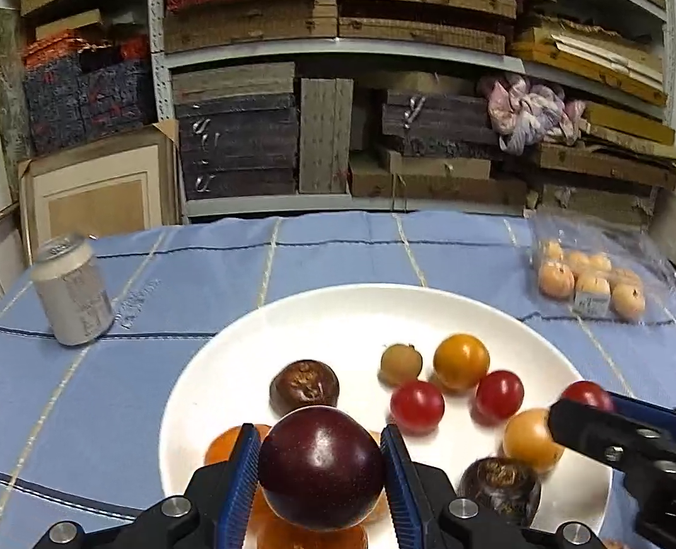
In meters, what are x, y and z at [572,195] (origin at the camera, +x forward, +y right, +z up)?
(1.162, 0.815, 0.305)

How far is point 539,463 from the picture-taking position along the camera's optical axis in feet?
0.557

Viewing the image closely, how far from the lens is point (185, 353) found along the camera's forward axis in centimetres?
28.5

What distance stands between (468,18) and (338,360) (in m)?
1.258

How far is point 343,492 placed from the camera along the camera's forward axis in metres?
0.092

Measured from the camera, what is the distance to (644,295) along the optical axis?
332 mm

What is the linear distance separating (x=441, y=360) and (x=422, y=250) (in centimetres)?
23.0

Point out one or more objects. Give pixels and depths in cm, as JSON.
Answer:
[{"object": "yellow-orange tomato", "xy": [461, 361], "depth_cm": 22.8}, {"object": "white plate", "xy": [219, 361], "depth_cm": 23.6}, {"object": "dark purple plum", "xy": [321, 466], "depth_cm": 9.3}, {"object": "tabletop", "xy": [23, 443], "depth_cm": 19.1}]

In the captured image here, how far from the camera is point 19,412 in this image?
0.704ft

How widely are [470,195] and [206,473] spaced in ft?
4.282

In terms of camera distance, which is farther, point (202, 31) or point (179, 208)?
point (179, 208)

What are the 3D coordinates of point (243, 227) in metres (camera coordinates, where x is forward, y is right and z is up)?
(0.499, -0.123, 0.064)

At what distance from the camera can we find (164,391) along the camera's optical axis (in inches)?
9.77

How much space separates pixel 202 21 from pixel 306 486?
1.267 meters

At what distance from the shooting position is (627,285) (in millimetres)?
337

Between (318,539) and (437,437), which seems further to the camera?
(437,437)

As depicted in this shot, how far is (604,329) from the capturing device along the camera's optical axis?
0.320 m

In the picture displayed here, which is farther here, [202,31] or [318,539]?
[202,31]
